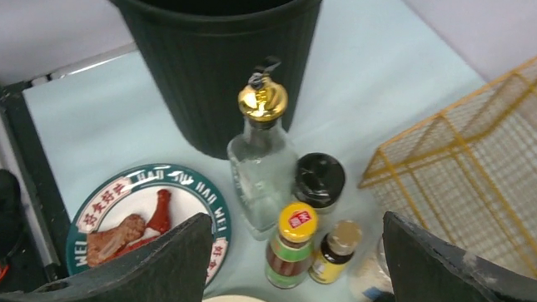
Q1. A robot reported the gold pourer as the more distant object compared with the black-lidded jar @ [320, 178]. Was that report accurate?
A1. no

Q2. Cropping in from just one edge, from which edge, bottom or top, would the gold pourer survive longer than the cap @ [299, 217]?
A2. bottom

Q3. If the camera's view of one object were obstructed by the other after lining them up, which would be getting obstructed, the gold pourer or the black-lidded jar?
A3. the black-lidded jar

Q4. Counting pixel rows from the top of the image, which of the cap @ [299, 217] or the gold pourer has the lower row index?
A4. the gold pourer

